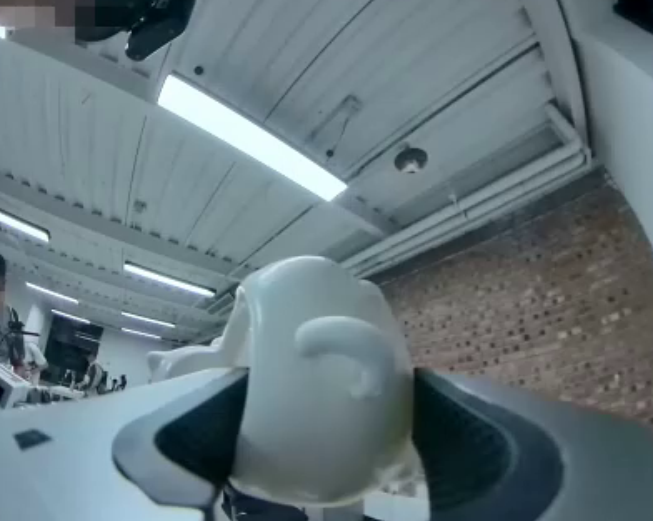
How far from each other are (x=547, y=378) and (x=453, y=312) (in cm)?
84.1

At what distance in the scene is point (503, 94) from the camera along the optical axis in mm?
1202

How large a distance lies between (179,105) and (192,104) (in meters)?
0.070

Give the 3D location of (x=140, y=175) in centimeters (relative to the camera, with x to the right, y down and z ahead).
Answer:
(-155.9, -68.9, 176.5)

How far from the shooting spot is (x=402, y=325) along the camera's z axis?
220.6 centimetres

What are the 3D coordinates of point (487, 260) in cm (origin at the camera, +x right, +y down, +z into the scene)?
(126.8, 1.2, 177.9)

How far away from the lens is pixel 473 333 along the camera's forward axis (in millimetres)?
1699

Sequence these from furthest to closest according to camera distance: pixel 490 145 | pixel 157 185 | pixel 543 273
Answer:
1. pixel 157 185
2. pixel 490 145
3. pixel 543 273

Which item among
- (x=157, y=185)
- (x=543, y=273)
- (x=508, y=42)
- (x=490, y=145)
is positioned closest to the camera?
(x=508, y=42)

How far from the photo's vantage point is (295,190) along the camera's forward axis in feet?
6.632

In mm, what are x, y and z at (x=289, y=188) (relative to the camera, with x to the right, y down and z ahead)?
(-311, -587, 2000)

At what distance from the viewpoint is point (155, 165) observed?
1.696m

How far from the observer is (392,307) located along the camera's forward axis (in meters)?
2.346

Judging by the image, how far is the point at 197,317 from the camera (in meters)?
4.300

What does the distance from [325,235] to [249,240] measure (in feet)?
2.777

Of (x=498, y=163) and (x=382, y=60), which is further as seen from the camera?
(x=498, y=163)

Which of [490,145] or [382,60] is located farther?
[490,145]

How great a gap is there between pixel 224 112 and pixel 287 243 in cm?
179.6

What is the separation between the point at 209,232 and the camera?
2521 millimetres

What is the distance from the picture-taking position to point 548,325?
1.312m

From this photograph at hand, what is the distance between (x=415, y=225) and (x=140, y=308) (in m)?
4.832

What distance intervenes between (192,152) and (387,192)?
1.576 m

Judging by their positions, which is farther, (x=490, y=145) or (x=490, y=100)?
(x=490, y=145)
